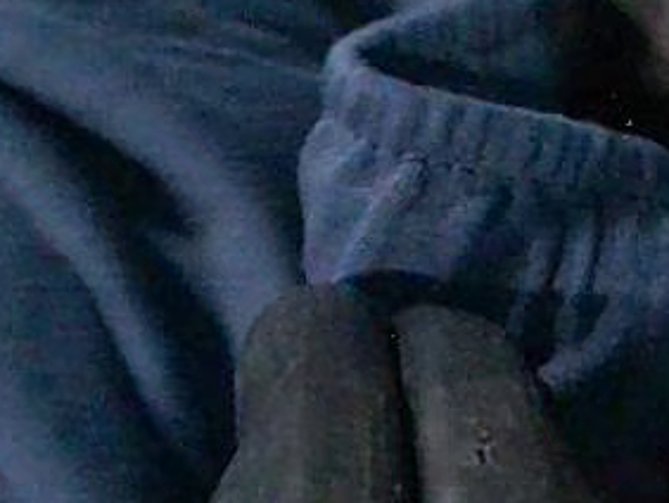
Q1. Who is nearer to the camera, the point at x=487, y=425 or the blue garment at x=506, y=188? Return JSON.
A1. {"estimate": "point at x=487, y=425"}

Q2. Who is nearer to the camera, the point at x=55, y=326 or the point at x=572, y=29? Return JSON.
A2. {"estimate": "point at x=55, y=326"}

Q3. Estimate the distance between the camera and the point at x=171, y=378. Use centimeters. Return JSON.
A3. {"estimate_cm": 9.4}

Q4. What's the distance to the point at x=634, y=425 from the camera position, in centimeters? Return JSON.
A4. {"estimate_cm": 9.6}

Q5. What's the distance to the point at x=181, y=81 from the camera position, in centimeters? Return JSON.
A5. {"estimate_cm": 10.7}

Q6. how far is it the point at x=487, y=425 to the blue garment at x=506, y=188
Use centimeters. Return JSON.
A6. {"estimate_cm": 3.6}

Q7. Estimate the distance between the camera and the point at x=240, y=205. Use centimeters. Return JSON.
A7. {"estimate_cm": 10.0}

Q8. Estimate the real-world distance between the point at x=171, y=378 and the point at x=181, y=81. Use centimeters. Return JSON.
A8. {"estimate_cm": 3.4}

